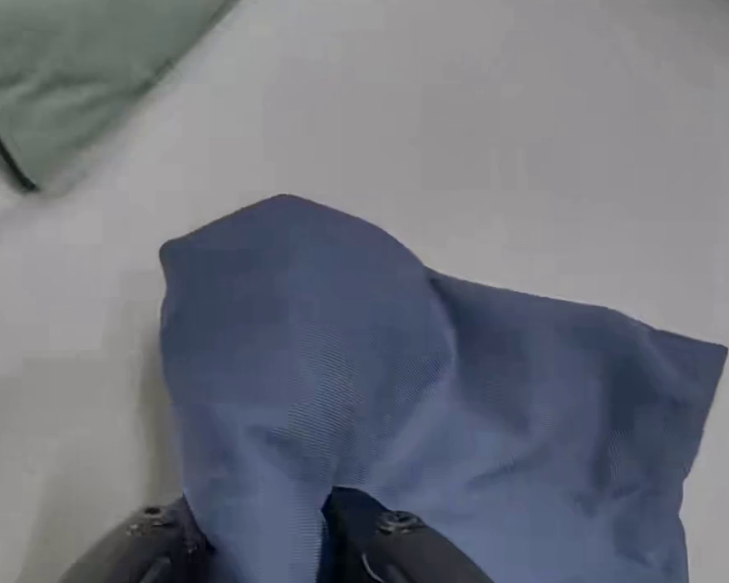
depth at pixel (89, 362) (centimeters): 15.3
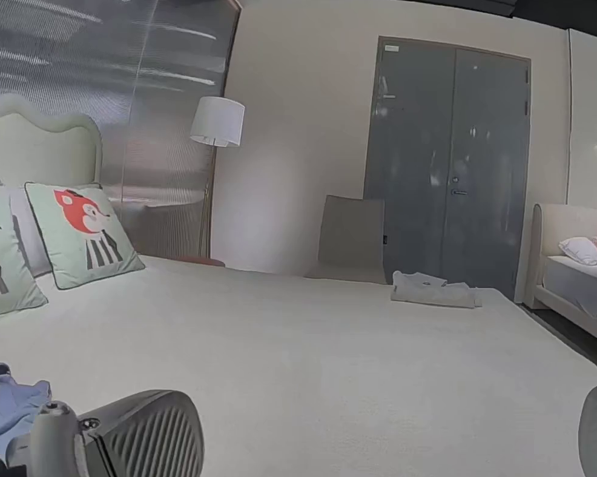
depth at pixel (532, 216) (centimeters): 254.1
